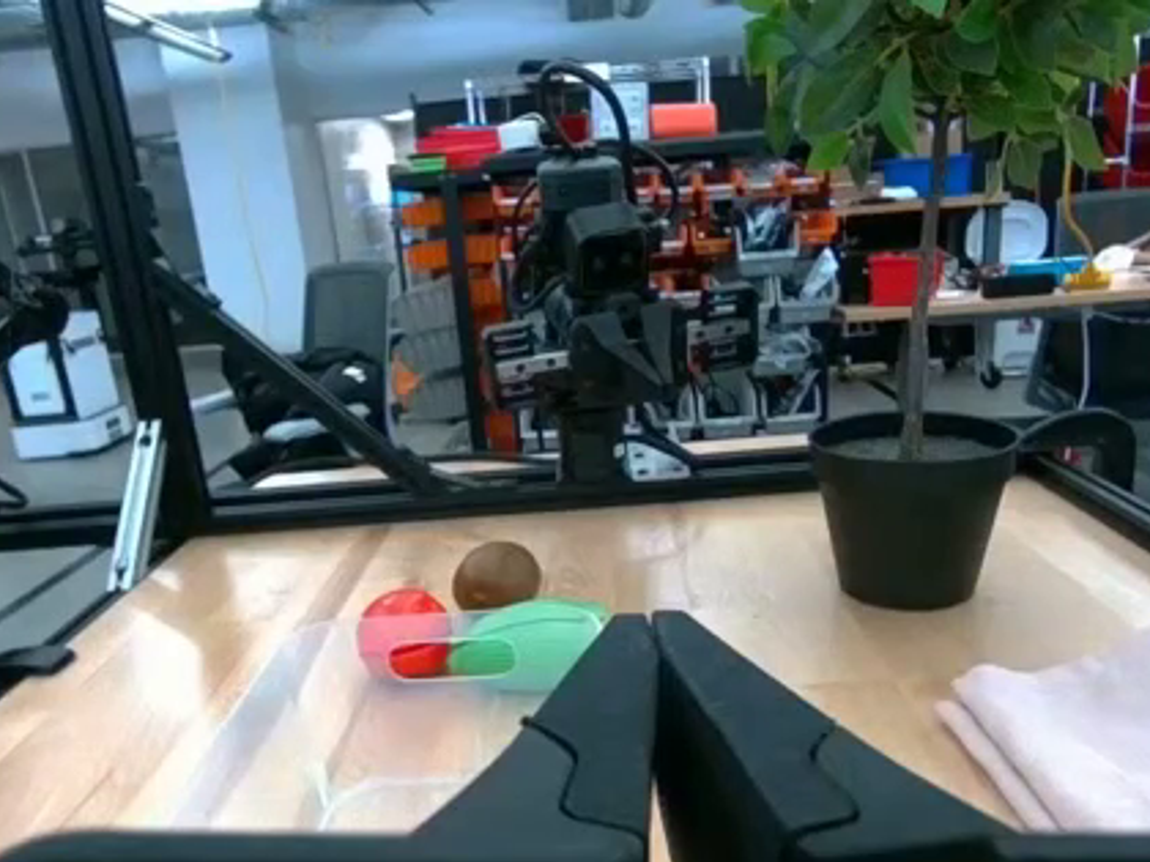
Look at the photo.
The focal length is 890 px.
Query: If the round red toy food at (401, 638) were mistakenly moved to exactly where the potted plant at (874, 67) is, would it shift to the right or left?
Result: right
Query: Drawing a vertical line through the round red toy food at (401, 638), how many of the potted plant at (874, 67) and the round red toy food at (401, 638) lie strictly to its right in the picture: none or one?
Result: one
